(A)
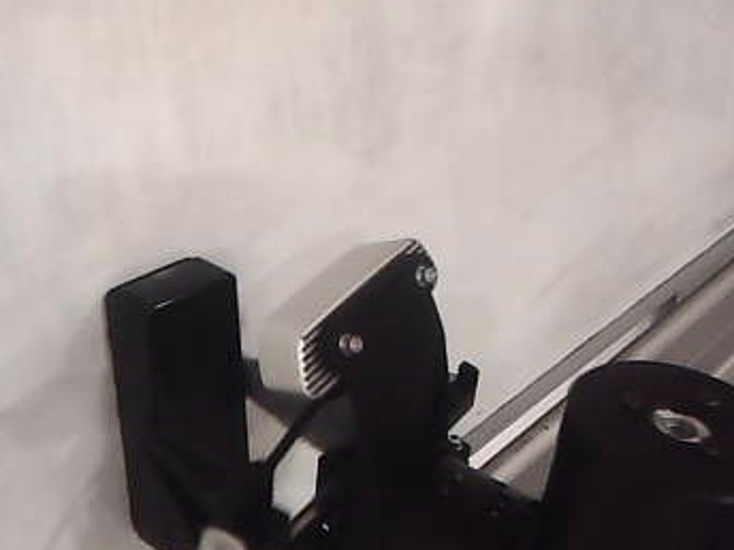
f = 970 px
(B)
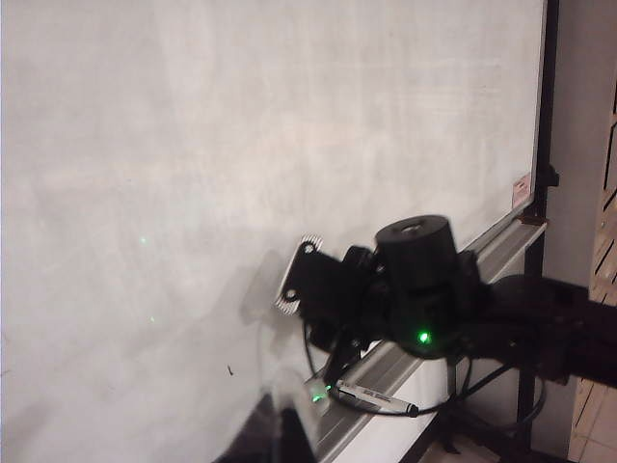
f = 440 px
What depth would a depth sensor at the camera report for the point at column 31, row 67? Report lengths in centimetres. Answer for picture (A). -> About 31.9 centimetres
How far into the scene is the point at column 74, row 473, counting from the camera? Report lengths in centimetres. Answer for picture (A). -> About 38.6 centimetres
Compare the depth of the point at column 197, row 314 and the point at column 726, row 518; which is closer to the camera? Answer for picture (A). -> The point at column 726, row 518
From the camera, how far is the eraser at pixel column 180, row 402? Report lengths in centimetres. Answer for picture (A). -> About 37.7 centimetres
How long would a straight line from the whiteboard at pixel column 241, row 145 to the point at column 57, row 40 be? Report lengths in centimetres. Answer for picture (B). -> About 15.4 centimetres
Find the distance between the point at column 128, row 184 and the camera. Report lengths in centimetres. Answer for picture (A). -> About 36.2 centimetres
